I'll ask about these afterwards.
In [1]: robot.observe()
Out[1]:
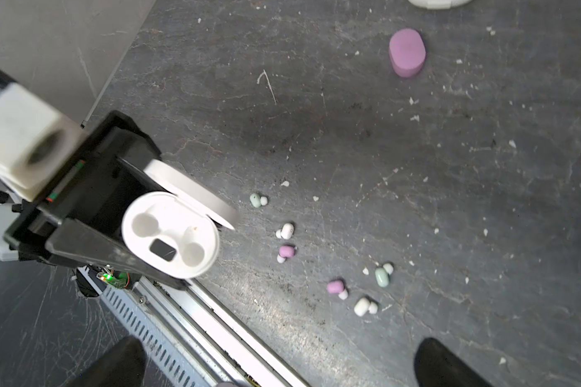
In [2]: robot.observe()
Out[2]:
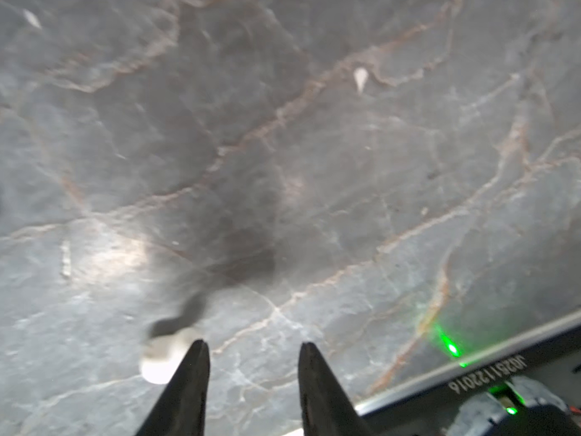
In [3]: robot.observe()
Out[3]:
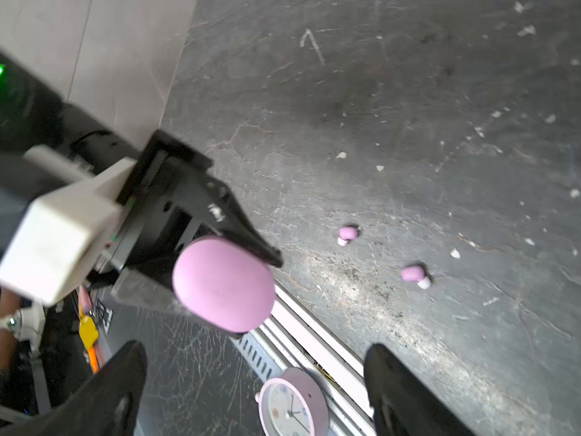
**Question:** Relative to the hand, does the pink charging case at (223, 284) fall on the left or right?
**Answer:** left

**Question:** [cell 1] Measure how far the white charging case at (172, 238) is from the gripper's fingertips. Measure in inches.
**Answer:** 4.1

